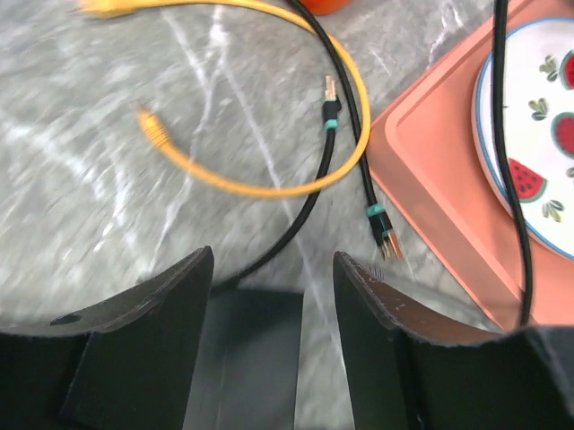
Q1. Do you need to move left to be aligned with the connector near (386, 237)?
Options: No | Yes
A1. No

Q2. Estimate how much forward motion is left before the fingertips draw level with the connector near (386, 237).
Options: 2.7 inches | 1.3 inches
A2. 2.7 inches

